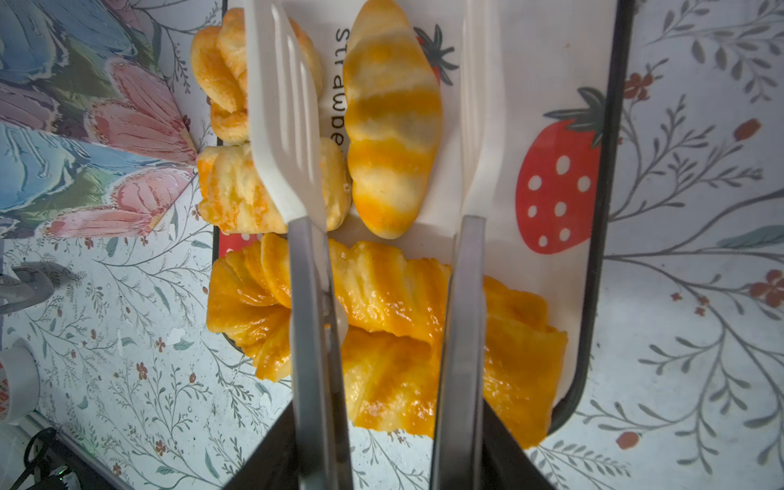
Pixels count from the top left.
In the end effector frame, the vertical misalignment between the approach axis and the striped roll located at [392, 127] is 2.8in up.
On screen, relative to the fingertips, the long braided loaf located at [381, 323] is higher.
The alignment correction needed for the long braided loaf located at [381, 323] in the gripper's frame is 0.1in left and 0.9in down.
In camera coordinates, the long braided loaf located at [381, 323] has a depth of 6.1in.
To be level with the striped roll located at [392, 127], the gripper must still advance 3.7in.
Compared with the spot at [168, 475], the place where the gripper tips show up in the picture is higher.
